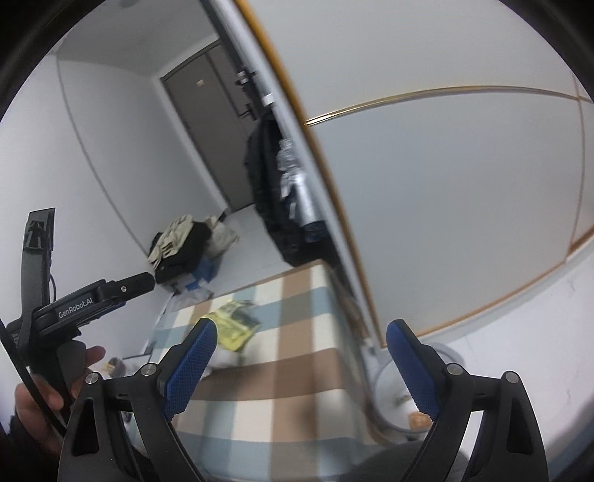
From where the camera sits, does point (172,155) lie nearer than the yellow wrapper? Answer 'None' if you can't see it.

no

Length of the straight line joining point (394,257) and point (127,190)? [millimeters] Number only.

1733

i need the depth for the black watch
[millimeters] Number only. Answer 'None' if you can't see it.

None

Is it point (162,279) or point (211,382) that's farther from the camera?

point (162,279)

